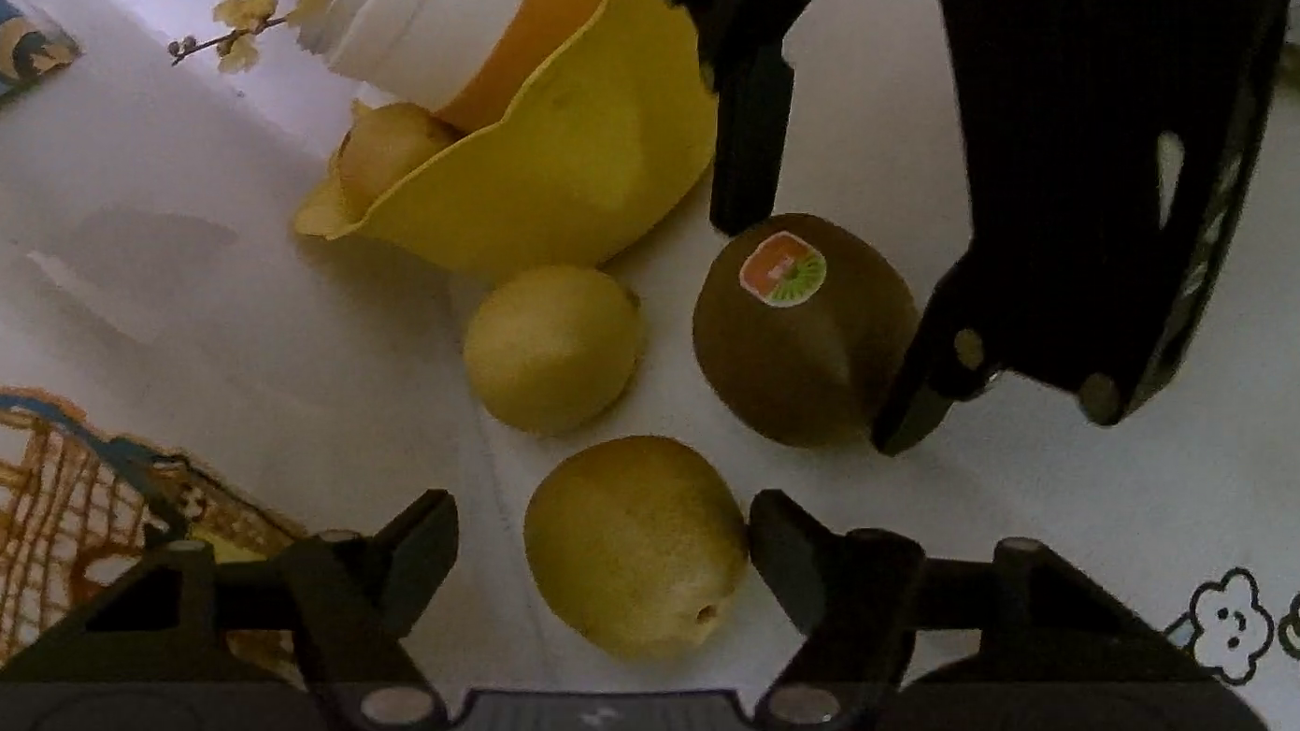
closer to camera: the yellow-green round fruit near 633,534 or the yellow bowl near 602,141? yellow-green round fruit
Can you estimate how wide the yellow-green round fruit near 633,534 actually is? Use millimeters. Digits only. 48
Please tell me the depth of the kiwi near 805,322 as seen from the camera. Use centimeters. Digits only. 15.1
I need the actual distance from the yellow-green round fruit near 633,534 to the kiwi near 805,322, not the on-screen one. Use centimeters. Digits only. 6.0
